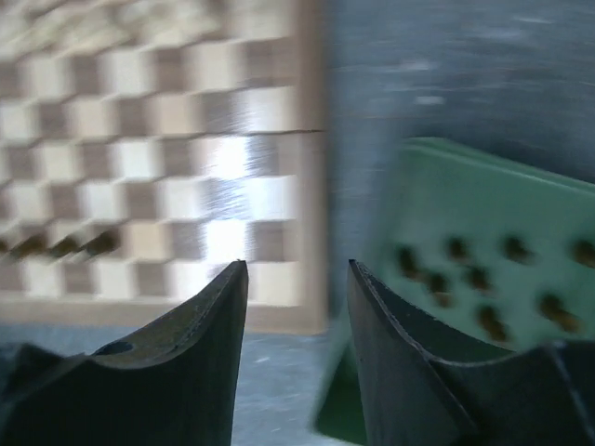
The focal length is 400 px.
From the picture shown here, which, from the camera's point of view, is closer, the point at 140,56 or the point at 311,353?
the point at 140,56

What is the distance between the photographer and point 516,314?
0.938 ft

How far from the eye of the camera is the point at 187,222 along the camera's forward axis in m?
0.283

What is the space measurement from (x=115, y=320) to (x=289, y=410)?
0.158 meters

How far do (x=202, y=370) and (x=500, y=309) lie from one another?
0.267m

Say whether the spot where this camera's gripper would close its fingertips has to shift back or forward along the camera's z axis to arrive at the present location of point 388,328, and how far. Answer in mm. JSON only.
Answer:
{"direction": "back", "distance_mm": 64}

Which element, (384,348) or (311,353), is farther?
(311,353)

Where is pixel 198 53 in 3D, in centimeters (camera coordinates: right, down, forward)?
(-6.3, -10.9, 25.6)

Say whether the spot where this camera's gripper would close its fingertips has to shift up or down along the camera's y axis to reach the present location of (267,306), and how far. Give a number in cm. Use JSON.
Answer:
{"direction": "down", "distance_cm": 4.2}

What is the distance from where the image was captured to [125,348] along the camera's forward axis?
74 millimetres

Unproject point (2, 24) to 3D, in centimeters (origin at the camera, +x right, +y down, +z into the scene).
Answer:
(-20.0, -13.4, 27.1)

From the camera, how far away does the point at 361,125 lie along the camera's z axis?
0.906 feet

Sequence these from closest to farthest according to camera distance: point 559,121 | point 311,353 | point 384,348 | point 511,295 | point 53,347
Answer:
point 384,348, point 559,121, point 511,295, point 311,353, point 53,347

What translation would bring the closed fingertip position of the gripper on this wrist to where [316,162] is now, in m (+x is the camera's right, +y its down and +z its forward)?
(0.013, -0.057, 0.111)

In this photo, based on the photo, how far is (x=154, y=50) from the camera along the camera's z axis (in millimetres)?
260

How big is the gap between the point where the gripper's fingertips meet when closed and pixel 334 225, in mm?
148

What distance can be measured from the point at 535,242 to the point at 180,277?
25.3cm

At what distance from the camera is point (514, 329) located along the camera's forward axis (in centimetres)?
28.8

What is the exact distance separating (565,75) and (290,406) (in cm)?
31.4

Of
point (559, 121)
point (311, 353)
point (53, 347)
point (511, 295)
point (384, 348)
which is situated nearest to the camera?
point (384, 348)

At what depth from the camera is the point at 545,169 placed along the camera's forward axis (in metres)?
0.264

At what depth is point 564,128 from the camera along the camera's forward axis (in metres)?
0.257

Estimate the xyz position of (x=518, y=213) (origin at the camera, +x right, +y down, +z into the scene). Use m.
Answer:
(0.152, -0.007, 0.272)

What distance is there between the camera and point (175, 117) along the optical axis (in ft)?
0.879

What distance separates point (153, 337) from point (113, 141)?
0.233 m

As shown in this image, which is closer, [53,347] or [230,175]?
[230,175]

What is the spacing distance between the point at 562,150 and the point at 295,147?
177mm
